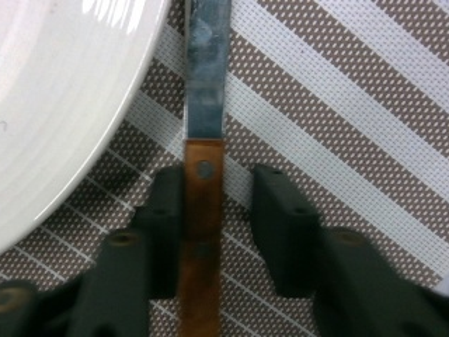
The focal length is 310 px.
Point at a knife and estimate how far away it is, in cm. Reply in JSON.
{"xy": [205, 291], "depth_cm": 9.8}
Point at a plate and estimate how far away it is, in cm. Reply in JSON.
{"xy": [20, 72], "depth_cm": 9.1}
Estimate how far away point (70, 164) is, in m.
0.078
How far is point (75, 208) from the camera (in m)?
0.115
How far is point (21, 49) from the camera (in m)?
0.092
